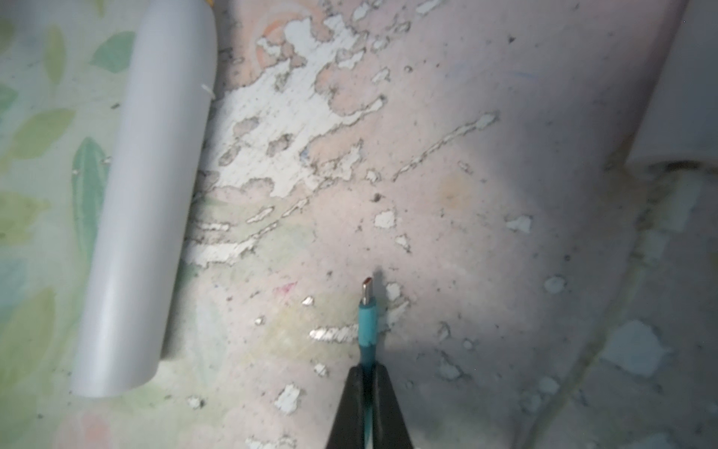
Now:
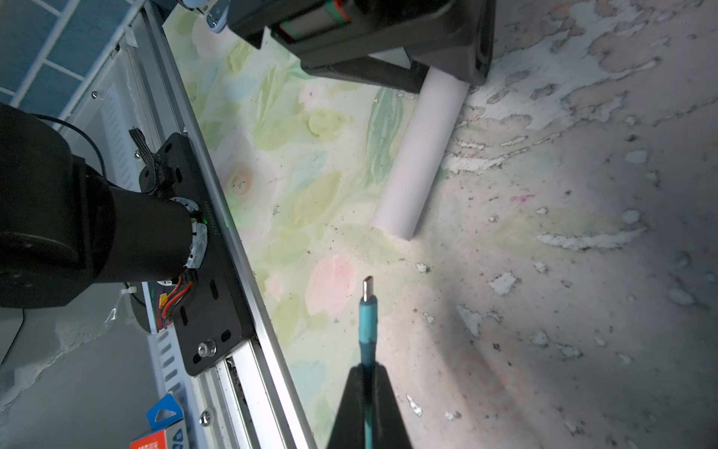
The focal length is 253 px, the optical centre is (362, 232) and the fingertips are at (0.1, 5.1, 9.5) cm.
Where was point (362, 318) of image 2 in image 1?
out of view
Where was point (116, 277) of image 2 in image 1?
out of view
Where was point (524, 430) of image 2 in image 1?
out of view
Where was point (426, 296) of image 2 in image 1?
[207, 437]
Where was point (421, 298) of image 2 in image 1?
[203, 442]
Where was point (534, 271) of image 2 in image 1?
[316, 376]
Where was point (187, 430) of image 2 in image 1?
out of view
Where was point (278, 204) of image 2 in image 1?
out of view
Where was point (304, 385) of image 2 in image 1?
out of view
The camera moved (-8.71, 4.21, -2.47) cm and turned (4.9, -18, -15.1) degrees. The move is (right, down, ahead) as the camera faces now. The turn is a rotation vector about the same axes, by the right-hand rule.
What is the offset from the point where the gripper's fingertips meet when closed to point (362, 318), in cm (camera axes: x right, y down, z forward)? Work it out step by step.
Same point in image 1: out of view, so can't triangulate
Estimated depth ≈ 9.1 cm
Right of the camera ≈ 0.0 cm
Down from the camera ≈ 2.9 cm
Offset = (right, down, depth) − fingertips = (0.0, 2.9, 9.1) − (0.1, 5.1, 9.5) = (-0.1, -2.2, -0.4) cm
Between the fingers? no
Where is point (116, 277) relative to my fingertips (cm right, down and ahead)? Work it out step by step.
Same point in image 1: out of view, so can't triangulate
Estimated depth ≈ 17.0 cm
Right of the camera ≈ -16.7 cm
Down from the camera ≈ 2.8 cm
Offset = (right, down, depth) − fingertips = (-16.7, 2.8, 17.0) − (0.1, 5.1, 9.5) = (-16.8, -2.3, 7.5) cm
Between the fingers? no
